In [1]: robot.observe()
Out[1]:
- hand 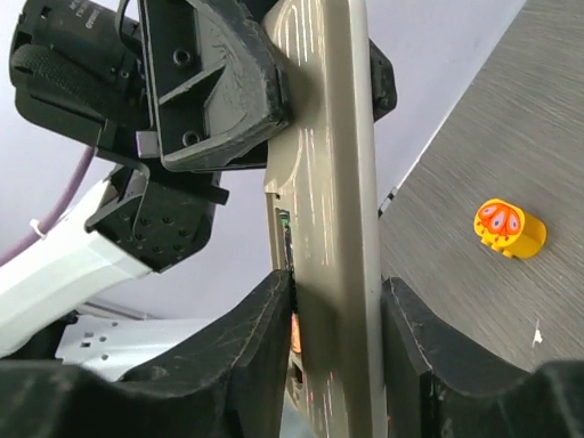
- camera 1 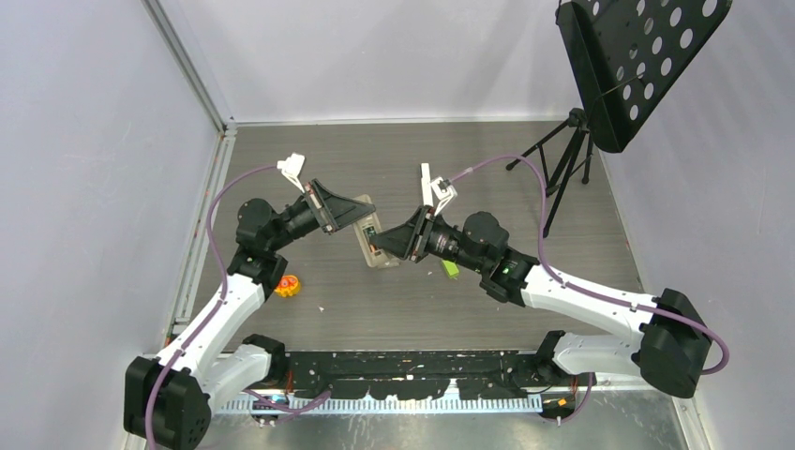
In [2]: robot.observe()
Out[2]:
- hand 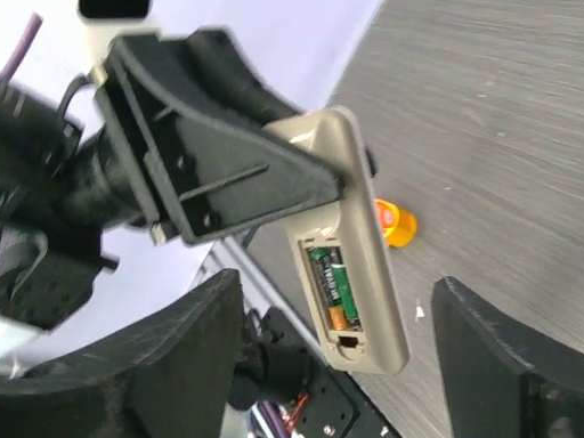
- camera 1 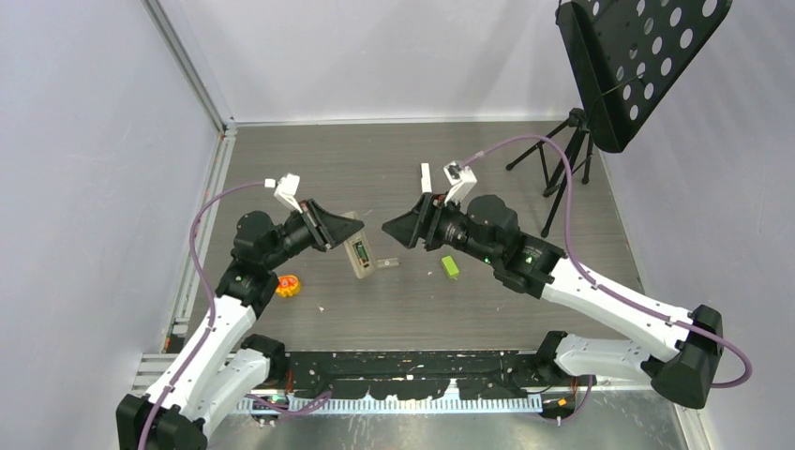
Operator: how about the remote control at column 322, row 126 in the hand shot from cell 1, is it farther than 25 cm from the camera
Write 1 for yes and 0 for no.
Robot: 0
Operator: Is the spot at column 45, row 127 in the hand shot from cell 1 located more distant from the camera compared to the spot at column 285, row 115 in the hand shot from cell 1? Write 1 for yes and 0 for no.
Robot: 1
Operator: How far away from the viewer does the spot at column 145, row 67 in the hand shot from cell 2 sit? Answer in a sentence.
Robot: The depth of the spot at column 145, row 67 in the hand shot from cell 2 is 22.5 cm.
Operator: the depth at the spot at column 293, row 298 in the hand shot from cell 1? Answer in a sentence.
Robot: From the lens, the spot at column 293, row 298 in the hand shot from cell 1 is about 13.8 cm away.
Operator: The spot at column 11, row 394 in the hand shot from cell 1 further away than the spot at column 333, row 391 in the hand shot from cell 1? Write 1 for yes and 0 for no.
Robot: 0
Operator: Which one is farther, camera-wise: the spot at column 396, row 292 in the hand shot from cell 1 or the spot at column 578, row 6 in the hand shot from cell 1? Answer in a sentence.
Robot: Of the spot at column 396, row 292 in the hand shot from cell 1 and the spot at column 578, row 6 in the hand shot from cell 1, the one farther from the camera is the spot at column 578, row 6 in the hand shot from cell 1.
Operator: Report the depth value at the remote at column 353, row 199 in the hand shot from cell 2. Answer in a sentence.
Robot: The camera is separated from the remote at column 353, row 199 in the hand shot from cell 2 by 21.2 cm.
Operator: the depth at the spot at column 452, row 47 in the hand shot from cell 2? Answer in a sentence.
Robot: From where the picture was taken, the spot at column 452, row 47 in the hand shot from cell 2 is about 54.6 cm away.
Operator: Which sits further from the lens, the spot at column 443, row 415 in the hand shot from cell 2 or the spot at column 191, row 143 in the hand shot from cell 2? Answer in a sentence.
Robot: When the spot at column 191, row 143 in the hand shot from cell 2 and the spot at column 443, row 415 in the hand shot from cell 2 are compared by camera distance, the farther is the spot at column 443, row 415 in the hand shot from cell 2.
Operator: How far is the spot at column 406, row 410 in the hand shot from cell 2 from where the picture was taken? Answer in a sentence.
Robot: Judging by eye, the spot at column 406, row 410 in the hand shot from cell 2 is 44.2 cm from the camera.
